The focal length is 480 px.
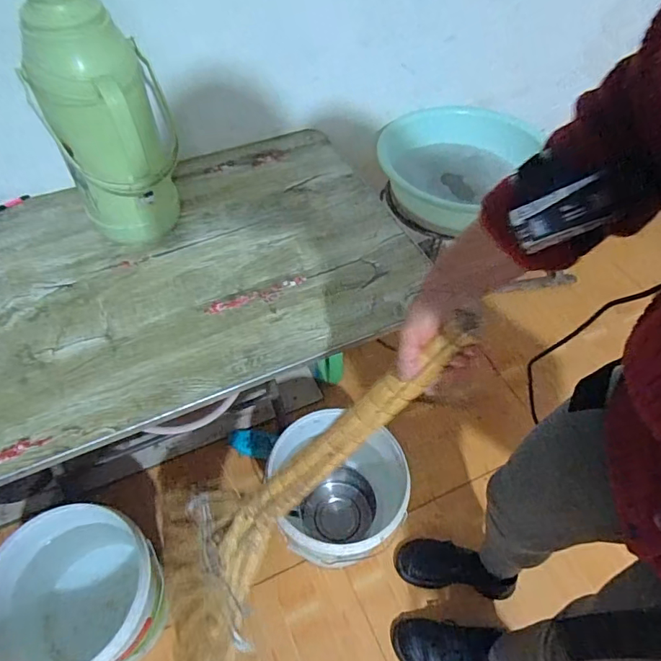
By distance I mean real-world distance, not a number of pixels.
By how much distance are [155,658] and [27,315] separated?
70.2 centimetres

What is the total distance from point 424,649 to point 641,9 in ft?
5.213

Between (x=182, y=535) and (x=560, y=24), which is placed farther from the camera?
(x=560, y=24)

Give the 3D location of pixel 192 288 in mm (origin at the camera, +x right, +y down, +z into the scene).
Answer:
(-228, -69, 790)

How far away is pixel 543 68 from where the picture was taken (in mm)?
1257

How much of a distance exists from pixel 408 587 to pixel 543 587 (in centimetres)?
27.5

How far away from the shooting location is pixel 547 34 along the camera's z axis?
122.3 centimetres

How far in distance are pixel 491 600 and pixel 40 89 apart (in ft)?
3.873

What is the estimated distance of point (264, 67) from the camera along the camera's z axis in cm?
97.6

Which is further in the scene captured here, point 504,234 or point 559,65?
point 559,65

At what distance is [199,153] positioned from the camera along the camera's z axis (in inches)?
39.81

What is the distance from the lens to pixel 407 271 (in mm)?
831

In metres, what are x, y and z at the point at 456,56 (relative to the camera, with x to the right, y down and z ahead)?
(0.291, -0.632, 1.129)

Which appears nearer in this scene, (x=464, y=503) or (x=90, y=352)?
(x=90, y=352)

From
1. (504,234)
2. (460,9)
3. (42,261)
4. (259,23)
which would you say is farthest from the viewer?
(460,9)

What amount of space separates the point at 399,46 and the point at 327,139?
252 mm

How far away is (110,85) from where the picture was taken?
0.632 metres

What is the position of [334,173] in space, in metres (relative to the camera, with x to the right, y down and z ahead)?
(0.009, -0.322, 0.994)

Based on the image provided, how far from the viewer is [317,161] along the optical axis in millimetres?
1020

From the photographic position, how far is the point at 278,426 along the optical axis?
1.255 m

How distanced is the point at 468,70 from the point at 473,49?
0.043 m

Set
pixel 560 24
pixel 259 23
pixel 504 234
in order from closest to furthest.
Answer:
pixel 504 234 → pixel 259 23 → pixel 560 24

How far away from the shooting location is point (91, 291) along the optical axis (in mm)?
777
